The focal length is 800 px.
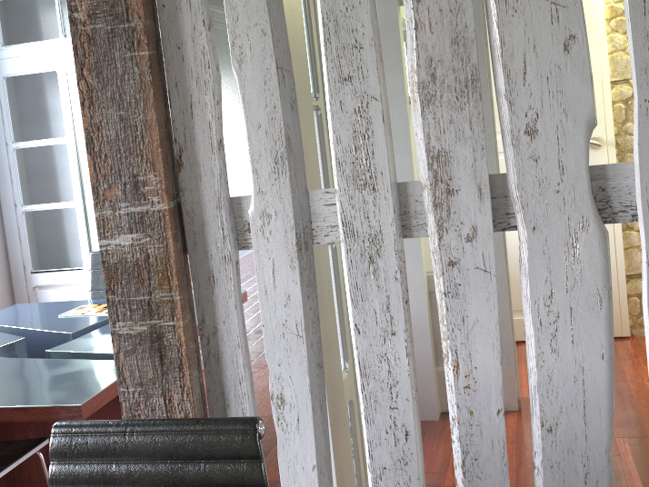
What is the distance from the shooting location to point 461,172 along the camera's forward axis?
5.32 ft

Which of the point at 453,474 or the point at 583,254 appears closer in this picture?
the point at 583,254

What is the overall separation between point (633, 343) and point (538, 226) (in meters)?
3.64

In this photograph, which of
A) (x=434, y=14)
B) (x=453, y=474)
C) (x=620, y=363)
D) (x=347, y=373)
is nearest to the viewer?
(x=434, y=14)

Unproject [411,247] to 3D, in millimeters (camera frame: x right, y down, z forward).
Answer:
(426, 19, 3950)

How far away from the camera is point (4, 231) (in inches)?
220

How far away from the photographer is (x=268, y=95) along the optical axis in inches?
66.6

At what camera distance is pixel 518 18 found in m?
1.54

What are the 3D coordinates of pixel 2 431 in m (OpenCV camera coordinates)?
(-1.41, 0.82, 3.62)

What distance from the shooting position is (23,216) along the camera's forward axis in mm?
5539

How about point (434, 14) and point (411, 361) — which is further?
point (411, 361)

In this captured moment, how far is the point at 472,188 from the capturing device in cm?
162

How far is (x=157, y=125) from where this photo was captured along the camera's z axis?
5.63 feet

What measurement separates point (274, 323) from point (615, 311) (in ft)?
12.3

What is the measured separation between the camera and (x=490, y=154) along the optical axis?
3873mm

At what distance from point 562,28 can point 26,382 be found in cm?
250

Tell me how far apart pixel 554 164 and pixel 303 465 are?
0.85 meters

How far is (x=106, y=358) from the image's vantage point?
11.5ft

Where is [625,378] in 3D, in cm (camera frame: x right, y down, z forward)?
(162, 72, 433)

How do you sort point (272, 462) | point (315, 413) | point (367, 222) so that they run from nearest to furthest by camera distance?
point (367, 222), point (315, 413), point (272, 462)

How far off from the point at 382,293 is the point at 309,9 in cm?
117

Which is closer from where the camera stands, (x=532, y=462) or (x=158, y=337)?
(x=158, y=337)

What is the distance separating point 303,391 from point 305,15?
1253 mm
